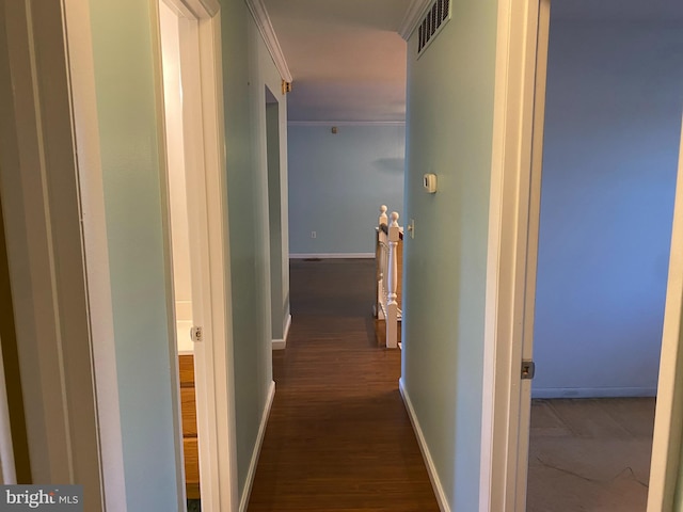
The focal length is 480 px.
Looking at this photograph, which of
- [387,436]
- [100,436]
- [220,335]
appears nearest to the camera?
[100,436]

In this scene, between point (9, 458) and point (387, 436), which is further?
point (387, 436)

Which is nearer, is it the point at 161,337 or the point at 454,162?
the point at 161,337

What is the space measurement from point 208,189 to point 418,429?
1.84 m

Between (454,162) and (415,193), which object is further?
(415,193)

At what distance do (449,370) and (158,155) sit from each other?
1.46m

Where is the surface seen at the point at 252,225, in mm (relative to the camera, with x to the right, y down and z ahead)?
(-448, -153, 2418)

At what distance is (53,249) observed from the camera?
480 mm

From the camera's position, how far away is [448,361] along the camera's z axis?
2.03 metres

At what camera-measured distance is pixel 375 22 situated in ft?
9.02

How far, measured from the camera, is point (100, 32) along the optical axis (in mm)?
806

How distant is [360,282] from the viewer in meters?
6.77

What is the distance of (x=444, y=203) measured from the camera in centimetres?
206

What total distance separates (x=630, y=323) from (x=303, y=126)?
643cm

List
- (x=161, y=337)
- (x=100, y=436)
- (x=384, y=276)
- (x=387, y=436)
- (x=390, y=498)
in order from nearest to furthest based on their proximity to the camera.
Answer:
(x=100, y=436) → (x=161, y=337) → (x=390, y=498) → (x=387, y=436) → (x=384, y=276)

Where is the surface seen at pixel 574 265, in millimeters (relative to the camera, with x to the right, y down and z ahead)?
(1453, 57, 3000)

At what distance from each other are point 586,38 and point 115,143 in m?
2.89

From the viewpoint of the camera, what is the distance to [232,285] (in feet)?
6.19

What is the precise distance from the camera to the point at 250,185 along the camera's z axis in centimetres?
233

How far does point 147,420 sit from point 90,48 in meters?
0.73

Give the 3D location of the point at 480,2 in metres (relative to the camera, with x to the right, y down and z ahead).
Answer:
(0.44, -0.81, 1.53)

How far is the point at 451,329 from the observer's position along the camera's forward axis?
77.5 inches

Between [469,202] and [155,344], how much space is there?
1131 millimetres
